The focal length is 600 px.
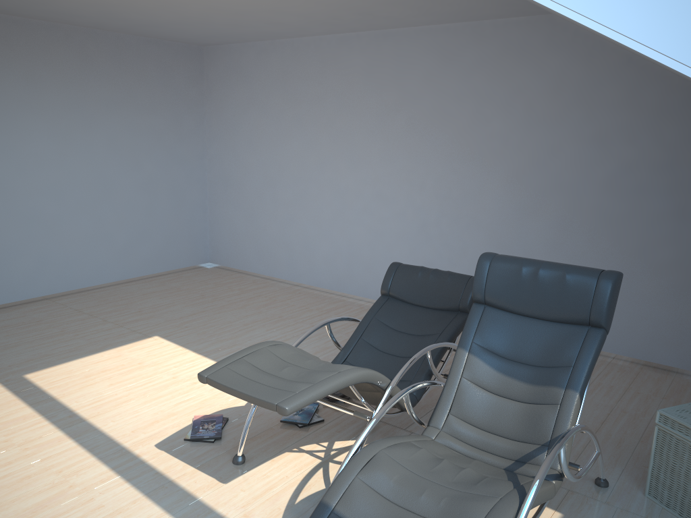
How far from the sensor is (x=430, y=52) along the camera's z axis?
5.90 meters

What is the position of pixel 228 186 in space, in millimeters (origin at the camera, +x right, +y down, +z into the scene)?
(-1555, -963, 7948)

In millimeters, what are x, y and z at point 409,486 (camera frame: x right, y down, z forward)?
(256, 915, 2405)

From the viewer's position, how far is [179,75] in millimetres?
7588

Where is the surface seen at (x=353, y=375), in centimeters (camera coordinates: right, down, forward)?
(4, 58, 301)

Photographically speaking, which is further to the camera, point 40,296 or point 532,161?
point 40,296

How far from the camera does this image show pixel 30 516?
2.96 m

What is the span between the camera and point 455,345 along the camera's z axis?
3.82 meters

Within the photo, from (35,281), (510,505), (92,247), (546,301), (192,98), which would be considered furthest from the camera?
(192,98)

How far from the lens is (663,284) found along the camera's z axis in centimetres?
496

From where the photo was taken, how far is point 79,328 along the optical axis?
569cm

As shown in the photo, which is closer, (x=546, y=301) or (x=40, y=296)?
(x=546, y=301)

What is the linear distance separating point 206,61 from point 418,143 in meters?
3.39

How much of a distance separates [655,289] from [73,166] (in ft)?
19.7

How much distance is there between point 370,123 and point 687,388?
3880 millimetres

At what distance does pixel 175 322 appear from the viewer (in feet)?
19.6

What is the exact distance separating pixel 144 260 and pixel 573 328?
586 centimetres

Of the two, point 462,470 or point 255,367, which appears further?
point 255,367

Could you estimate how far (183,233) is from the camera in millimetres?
7993

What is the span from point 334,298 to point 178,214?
2.51 metres

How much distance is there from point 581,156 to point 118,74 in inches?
202

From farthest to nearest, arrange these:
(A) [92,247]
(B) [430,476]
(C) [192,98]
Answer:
(C) [192,98] > (A) [92,247] > (B) [430,476]

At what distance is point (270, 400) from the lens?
9.03 ft
